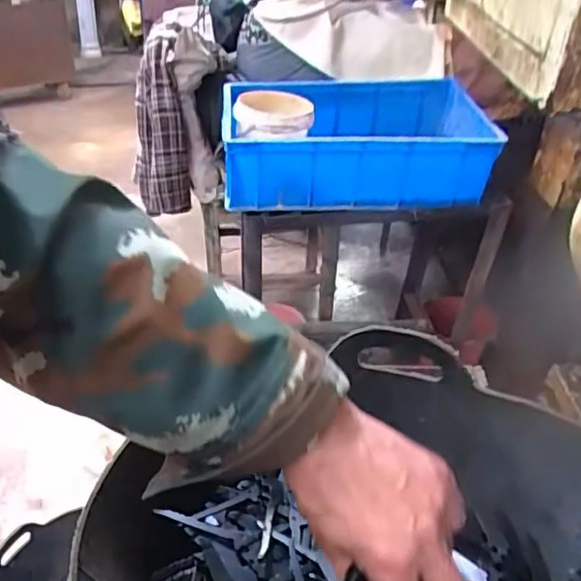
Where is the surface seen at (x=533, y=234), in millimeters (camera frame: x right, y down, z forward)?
(613, -129, 1640)

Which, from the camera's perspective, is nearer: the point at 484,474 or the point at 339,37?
the point at 484,474

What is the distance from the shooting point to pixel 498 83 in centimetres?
155.7

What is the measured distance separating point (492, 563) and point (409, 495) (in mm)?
252

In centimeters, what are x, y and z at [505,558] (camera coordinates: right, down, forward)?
(18.6, 23.8, 50.6)

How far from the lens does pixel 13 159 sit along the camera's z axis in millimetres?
281

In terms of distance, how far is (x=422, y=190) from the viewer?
3.999ft

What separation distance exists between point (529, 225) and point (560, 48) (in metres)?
1.356

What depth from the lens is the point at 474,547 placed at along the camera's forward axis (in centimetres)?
51.5

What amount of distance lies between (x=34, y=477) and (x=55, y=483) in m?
0.079

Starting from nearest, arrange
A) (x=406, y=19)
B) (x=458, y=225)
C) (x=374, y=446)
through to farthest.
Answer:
(x=374, y=446) → (x=406, y=19) → (x=458, y=225)

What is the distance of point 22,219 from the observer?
260mm

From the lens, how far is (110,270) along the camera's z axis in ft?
0.922

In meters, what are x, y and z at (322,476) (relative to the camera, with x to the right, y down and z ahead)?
(0.017, 0.105, 0.314)

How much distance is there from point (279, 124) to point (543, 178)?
733 mm

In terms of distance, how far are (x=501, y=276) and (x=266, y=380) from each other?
1.541 m

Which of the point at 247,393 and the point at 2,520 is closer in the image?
the point at 247,393

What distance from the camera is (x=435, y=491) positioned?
12.97 inches

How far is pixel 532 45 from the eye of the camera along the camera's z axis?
1.322 ft

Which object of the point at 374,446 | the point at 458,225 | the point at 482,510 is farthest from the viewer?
the point at 458,225

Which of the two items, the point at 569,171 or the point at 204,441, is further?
the point at 569,171

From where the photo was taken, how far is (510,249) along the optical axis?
1.703 m
